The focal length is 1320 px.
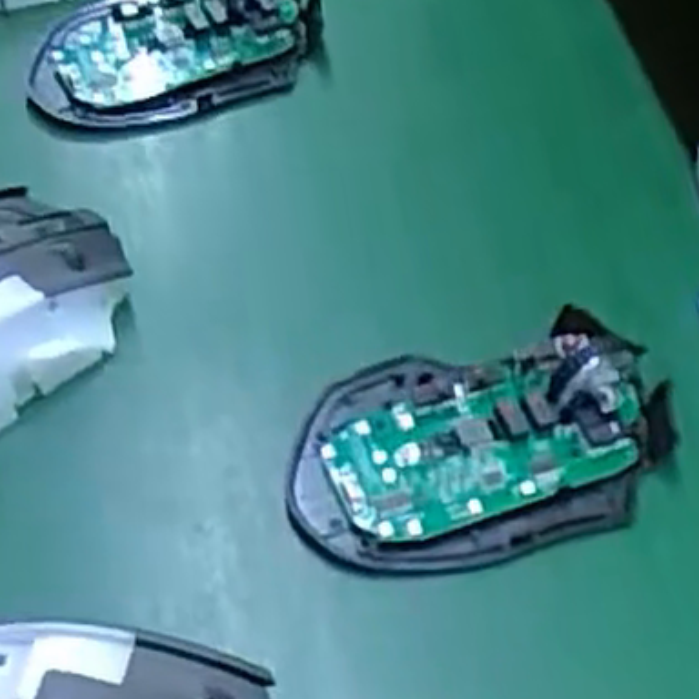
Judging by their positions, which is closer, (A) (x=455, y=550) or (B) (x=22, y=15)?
(A) (x=455, y=550)

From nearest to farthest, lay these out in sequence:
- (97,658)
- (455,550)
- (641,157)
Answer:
(97,658) → (455,550) → (641,157)

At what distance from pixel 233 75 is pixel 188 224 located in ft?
0.196

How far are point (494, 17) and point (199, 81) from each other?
133 millimetres

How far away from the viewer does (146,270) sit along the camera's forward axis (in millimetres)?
487

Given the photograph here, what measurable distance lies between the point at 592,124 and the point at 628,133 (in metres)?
0.015

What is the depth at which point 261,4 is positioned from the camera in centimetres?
51.0

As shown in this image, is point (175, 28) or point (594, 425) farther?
point (175, 28)

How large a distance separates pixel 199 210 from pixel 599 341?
170mm

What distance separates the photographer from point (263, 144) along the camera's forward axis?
500 mm

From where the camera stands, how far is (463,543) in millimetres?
383

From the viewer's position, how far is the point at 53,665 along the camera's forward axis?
0.324 m

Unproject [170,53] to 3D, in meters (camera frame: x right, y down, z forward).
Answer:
(-0.069, -0.113, 0.503)

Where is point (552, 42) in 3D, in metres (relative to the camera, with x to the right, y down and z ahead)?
(0.080, -0.122, 0.533)

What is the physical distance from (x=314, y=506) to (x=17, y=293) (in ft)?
0.364

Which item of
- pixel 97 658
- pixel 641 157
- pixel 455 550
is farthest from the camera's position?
pixel 641 157

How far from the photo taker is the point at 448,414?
0.401 m

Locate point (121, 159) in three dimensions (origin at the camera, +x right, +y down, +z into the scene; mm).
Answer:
(-83, -69, 478)

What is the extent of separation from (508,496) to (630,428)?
0.144 ft

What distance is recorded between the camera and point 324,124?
507mm

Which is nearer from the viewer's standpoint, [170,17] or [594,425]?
[594,425]

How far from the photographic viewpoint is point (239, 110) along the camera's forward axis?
1.637 feet

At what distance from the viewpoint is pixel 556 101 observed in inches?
20.63
